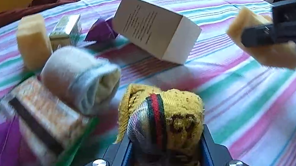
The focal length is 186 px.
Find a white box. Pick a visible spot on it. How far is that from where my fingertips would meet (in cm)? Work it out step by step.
Where the fingertips would meet: at (166, 128), depth ~ 13.1 cm
White box: at (156, 28), depth ~ 18.9 cm
Ahead = object depth - fingertip depth = 18.9 - 13.1 = 5.8 cm
Right of the fingertips ~ -1.1 cm
Down from the fingertips ~ -8.9 cm
Total distance = sqrt(ahead**2 + right**2 + down**2) = sqrt(5.8**2 + (-1.1)**2 + (-8.9)**2) = 10.7 cm
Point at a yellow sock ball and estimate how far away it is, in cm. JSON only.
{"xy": [168, 125], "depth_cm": 9.2}
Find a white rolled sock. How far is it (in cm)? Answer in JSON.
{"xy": [83, 79], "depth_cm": 13.4}
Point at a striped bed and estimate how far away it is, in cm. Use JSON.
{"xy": [247, 98], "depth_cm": 18.7}
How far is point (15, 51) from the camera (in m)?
0.213
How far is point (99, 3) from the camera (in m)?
0.364
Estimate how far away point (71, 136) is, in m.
0.115
